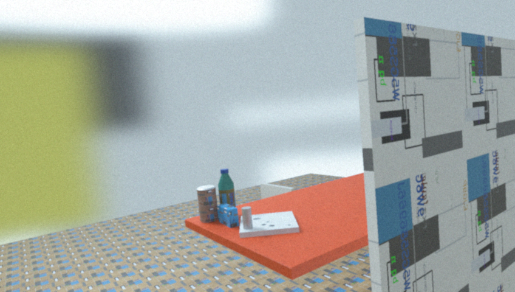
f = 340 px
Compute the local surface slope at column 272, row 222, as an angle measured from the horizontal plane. 2 degrees
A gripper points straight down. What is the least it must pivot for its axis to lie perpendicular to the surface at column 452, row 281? 90 degrees
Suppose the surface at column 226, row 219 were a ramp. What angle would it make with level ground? 90 degrees
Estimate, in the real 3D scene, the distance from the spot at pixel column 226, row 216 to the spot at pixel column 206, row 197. 104 mm
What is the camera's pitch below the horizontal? 5 degrees
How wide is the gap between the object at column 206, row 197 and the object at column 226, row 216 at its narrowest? 11 mm
